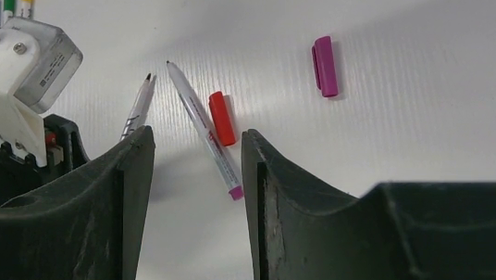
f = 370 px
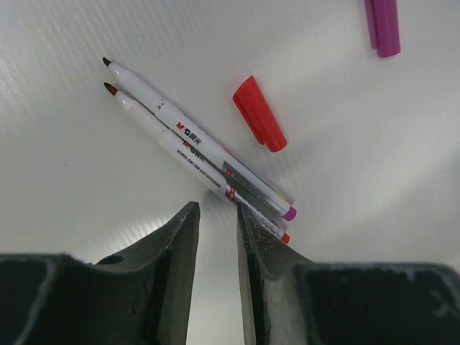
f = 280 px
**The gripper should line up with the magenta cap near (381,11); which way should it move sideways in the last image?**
right

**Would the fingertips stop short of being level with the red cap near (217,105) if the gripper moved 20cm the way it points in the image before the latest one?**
nope

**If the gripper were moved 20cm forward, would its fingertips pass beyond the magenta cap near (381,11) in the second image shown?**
yep

